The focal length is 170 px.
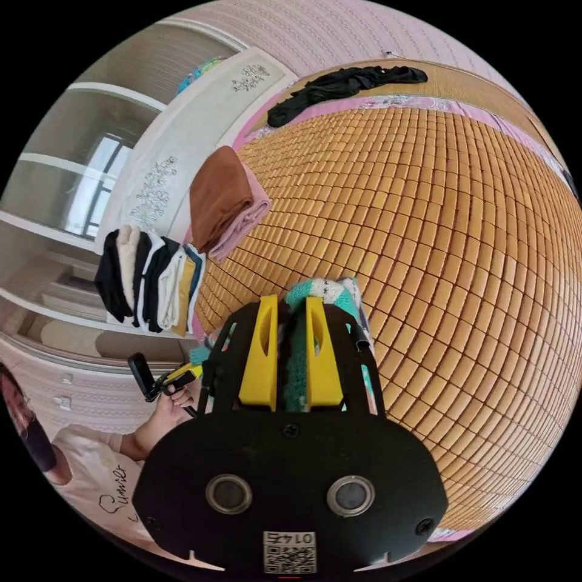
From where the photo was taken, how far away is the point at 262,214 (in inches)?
14.73

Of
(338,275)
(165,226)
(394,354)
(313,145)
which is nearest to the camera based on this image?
(394,354)

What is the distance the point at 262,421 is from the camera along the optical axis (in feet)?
0.15

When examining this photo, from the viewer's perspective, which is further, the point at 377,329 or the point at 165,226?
the point at 165,226

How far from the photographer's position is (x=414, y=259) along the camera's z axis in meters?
0.18

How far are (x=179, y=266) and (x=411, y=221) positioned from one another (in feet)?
1.92

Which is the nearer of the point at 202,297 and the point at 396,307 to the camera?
the point at 396,307

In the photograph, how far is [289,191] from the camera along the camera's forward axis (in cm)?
34.7

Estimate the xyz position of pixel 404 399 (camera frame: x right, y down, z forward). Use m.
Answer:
(0.134, 0.119, 0.149)

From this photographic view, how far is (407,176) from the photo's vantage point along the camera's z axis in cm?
19.4

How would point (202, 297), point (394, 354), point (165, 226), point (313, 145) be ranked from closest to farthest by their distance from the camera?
1. point (394, 354)
2. point (313, 145)
3. point (202, 297)
4. point (165, 226)

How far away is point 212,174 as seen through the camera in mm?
370

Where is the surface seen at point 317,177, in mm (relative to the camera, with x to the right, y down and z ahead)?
(60, -248, 303)

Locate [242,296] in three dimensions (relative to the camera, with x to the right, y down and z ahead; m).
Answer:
(-0.100, 0.000, 0.357)

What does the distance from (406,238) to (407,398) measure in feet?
0.65

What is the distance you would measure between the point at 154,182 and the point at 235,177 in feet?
2.30

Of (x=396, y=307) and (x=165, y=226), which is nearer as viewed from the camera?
(x=396, y=307)

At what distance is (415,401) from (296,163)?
1.703 ft

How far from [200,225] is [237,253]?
12.9 centimetres

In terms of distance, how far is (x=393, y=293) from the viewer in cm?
18.8

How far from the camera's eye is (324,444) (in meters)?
0.04

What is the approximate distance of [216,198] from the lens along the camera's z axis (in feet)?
1.15

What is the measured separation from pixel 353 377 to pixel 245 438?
49mm
